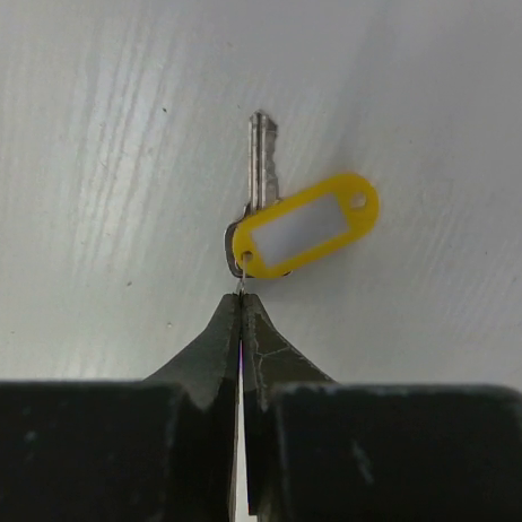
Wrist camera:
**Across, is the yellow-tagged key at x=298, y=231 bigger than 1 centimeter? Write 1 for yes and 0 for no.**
1

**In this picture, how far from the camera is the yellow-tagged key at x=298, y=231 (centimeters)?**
15 centimeters

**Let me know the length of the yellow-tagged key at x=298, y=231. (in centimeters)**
5 centimeters

